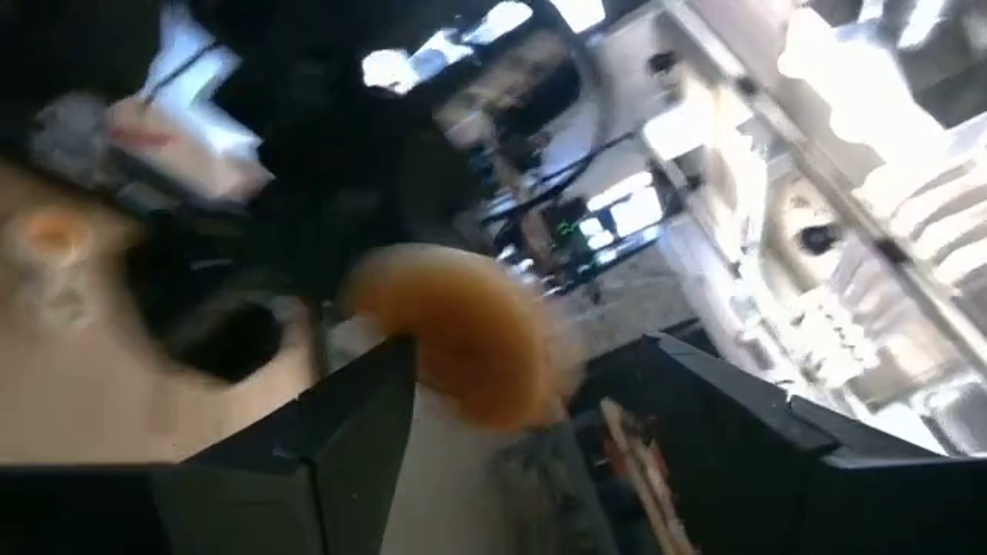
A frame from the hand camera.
Find an orange-brown donut. Give the pixel, then the depth in centimeters. -> <461, 347>, 11.3 cm
